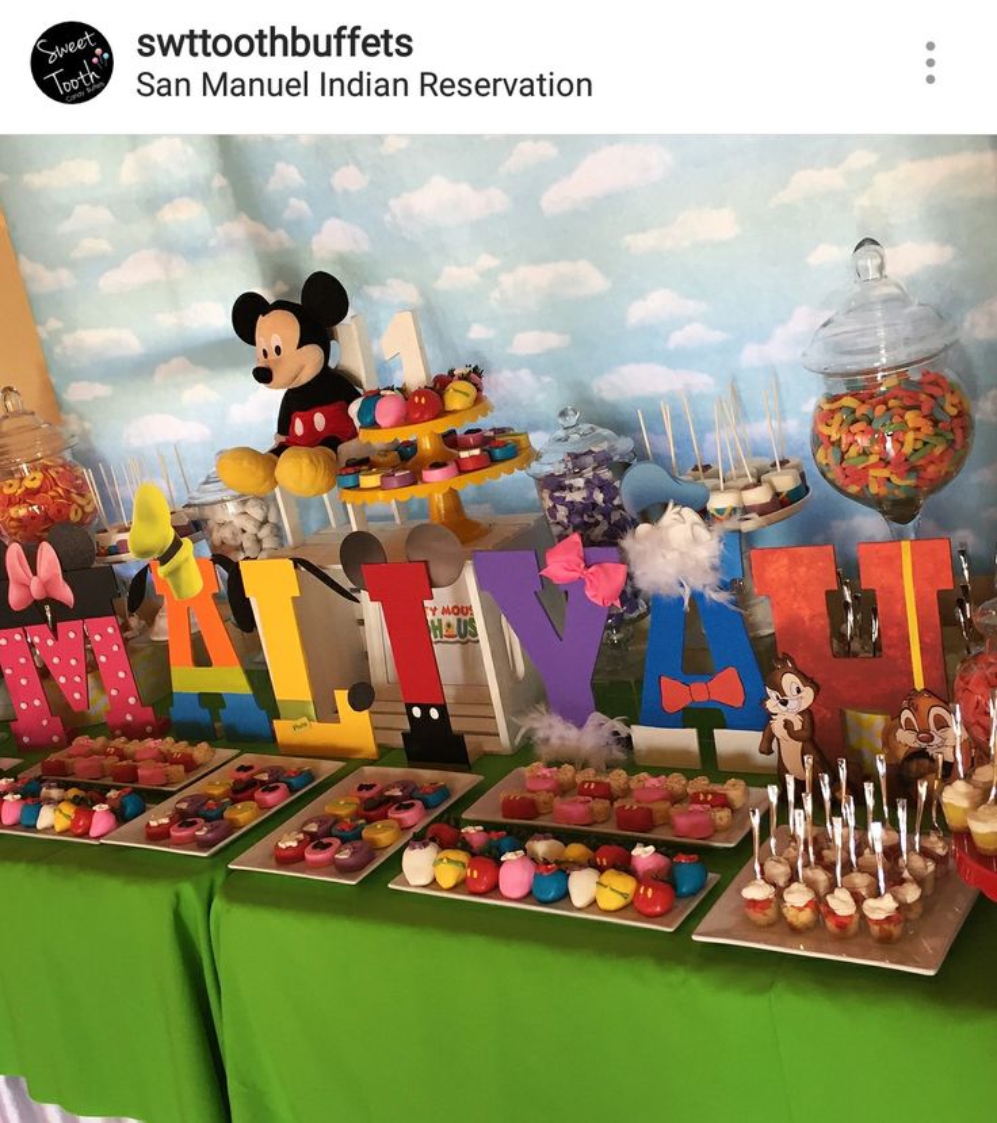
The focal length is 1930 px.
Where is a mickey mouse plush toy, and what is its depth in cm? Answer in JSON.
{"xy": [301, 386], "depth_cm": 300.1}
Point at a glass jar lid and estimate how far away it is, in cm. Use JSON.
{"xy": [877, 324], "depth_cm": 259.4}
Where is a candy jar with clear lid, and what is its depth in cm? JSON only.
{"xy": [886, 396], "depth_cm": 256.6}
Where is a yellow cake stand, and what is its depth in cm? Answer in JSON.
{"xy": [438, 454], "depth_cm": 283.5}
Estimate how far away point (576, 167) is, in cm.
295.1
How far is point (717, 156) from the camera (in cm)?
284.7
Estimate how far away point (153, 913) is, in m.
2.561
